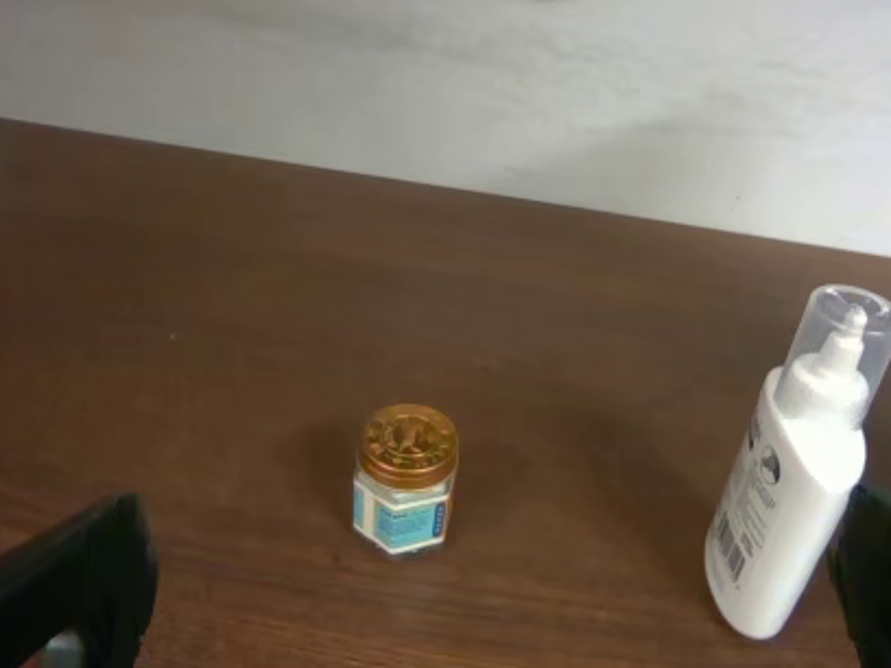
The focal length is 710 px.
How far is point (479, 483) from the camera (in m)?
0.334
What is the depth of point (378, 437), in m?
0.278
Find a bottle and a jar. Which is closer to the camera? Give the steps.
Bottle: at (798, 468), depth ≈ 23.1 cm
Jar: at (405, 472), depth ≈ 26.8 cm
Compare the depths: 23.1 < 26.8
Answer: bottle
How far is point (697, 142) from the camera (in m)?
0.601
